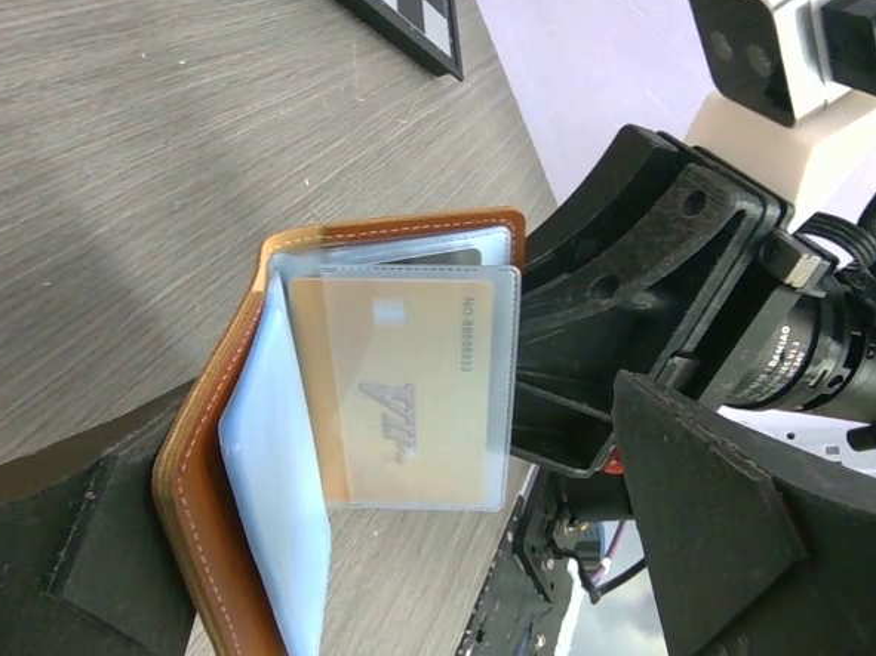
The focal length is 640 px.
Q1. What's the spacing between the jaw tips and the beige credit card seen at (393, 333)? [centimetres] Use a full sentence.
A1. From the end effector fingertips to the beige credit card seen at (393, 333) it is 1.6 cm.

